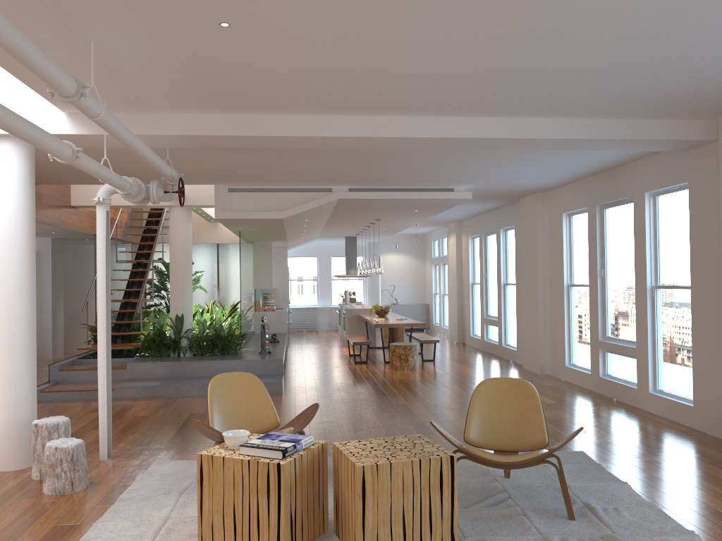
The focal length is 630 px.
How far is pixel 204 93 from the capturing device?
445 centimetres

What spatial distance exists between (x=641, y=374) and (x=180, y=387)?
17.9ft

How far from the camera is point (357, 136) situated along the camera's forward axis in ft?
16.8

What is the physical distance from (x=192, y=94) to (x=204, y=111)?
469mm

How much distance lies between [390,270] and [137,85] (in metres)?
13.8

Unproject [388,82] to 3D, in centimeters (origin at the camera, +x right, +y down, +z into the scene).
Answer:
(18, -128, 426)

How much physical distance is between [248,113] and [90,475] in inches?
120

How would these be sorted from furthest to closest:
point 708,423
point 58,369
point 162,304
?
point 162,304
point 58,369
point 708,423

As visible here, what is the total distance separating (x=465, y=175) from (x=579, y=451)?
3.64m

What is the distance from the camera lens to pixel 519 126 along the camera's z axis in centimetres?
527

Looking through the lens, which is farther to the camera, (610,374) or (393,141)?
(610,374)

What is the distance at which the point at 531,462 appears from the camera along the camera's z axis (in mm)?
3816

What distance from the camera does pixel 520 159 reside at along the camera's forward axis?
6.66m

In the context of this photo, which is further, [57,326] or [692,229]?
[57,326]

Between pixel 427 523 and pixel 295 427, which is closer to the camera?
pixel 427 523

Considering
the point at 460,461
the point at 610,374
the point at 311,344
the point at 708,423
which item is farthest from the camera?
the point at 311,344

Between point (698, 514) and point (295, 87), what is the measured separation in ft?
12.3

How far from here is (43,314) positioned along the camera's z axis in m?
12.0

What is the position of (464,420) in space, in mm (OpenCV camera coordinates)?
(1049, 1529, 6352)

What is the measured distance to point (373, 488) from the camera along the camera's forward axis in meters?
3.15

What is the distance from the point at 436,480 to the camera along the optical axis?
10.7 ft

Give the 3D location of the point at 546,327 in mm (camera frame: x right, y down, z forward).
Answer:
(2764, 855, 9302)

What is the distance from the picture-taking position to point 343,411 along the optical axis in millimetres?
6879
